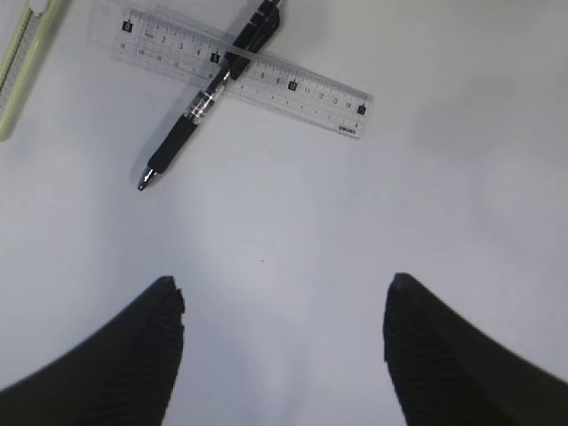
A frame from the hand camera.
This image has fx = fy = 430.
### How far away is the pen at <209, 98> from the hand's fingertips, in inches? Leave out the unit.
6.8

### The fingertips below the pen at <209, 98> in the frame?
yes

